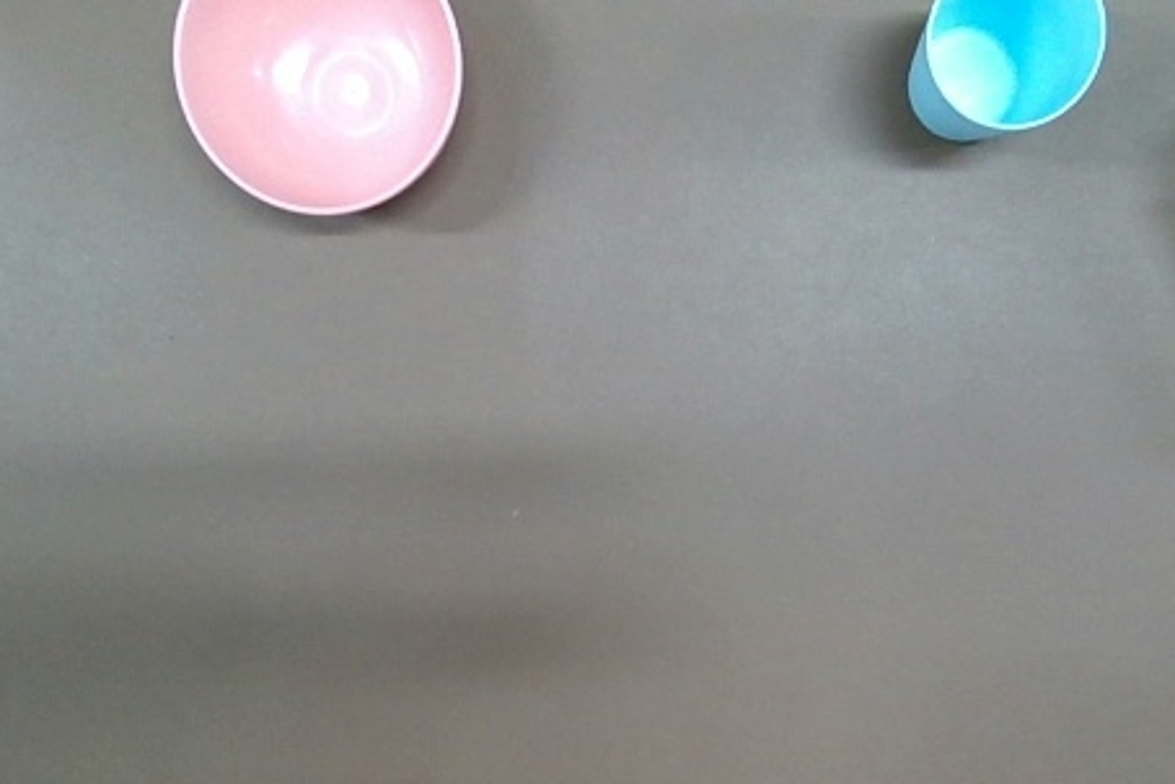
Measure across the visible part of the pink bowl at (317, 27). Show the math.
Real span ≈ 13.3 cm
Edges: (174, 60), (461, 60)
Span in pixels = 461 - 174 = 287 px
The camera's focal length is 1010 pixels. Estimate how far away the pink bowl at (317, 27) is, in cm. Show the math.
Distance from the camera = focal length * real span / span in pixels = 1010 * 13.3 / 287 = 46.8 cm
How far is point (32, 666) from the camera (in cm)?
56.8
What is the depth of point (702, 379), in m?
0.528
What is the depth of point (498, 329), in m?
0.527
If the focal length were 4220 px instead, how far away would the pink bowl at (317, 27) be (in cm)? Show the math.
Distance from the camera = focal length * real span / span in pixels = 4220 * 13.3 / 287 = 195.6 cm
